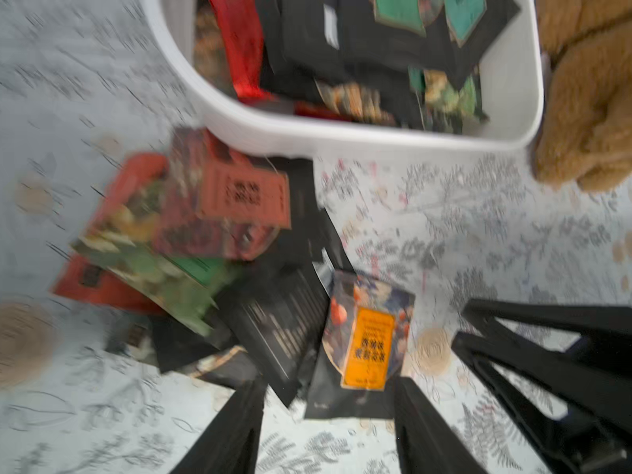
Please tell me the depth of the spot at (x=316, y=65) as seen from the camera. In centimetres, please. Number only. 13.3
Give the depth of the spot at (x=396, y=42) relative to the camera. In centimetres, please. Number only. 14.9
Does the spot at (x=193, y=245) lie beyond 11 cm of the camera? yes
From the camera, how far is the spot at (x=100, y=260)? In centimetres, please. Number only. 12.6
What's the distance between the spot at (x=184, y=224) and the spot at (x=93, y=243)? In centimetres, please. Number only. 3.9
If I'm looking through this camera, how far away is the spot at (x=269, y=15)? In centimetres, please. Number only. 12.9
